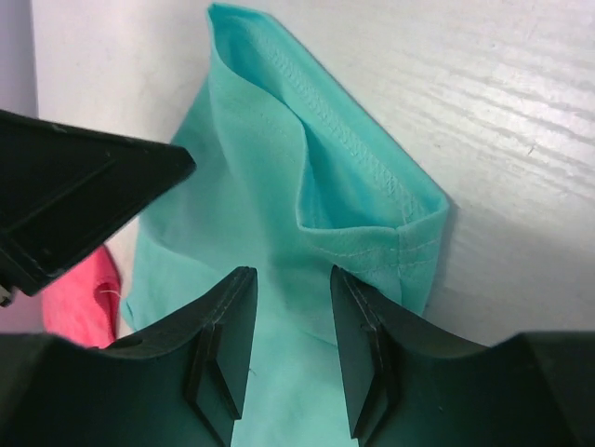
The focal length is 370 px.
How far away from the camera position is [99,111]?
29.3 cm

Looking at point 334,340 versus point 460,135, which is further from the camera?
point 334,340

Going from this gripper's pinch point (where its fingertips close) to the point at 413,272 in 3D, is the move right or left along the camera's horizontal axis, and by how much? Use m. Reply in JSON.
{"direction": "right", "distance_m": 0.042}

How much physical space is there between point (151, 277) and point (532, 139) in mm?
240

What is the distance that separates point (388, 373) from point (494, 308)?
0.065 meters

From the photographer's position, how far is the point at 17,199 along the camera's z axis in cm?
13.4

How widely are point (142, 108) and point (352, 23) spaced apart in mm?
169

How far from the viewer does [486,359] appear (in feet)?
0.118

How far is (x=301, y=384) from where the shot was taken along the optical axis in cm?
17.3

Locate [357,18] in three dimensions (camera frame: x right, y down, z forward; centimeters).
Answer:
(2.1, -7.0, 12.5)

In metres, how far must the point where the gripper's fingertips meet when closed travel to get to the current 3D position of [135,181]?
0.079

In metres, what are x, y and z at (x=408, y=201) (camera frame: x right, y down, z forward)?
(0.037, -0.007, 0.121)

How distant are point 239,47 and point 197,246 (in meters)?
0.108

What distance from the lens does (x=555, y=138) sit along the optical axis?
93 millimetres

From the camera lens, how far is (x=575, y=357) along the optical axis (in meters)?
0.030

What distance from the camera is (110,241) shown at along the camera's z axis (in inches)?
12.87

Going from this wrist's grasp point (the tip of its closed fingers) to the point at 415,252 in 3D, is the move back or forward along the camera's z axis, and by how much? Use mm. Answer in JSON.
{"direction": "back", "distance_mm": 30}

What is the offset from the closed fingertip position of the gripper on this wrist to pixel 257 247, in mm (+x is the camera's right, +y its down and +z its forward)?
(-15, -7, 25)

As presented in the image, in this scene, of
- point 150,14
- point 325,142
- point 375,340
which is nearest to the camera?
point 375,340

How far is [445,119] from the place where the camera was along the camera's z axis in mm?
111

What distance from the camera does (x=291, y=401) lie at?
18.1 cm

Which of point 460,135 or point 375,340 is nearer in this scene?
point 375,340

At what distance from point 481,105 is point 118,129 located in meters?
0.258

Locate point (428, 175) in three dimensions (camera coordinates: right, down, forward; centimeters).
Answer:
(4.3, -1.5, 11.8)

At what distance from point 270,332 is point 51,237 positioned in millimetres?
102

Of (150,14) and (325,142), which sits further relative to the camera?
(150,14)

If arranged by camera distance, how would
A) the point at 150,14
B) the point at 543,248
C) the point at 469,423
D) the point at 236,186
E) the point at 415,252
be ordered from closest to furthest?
the point at 469,423
the point at 543,248
the point at 415,252
the point at 236,186
the point at 150,14
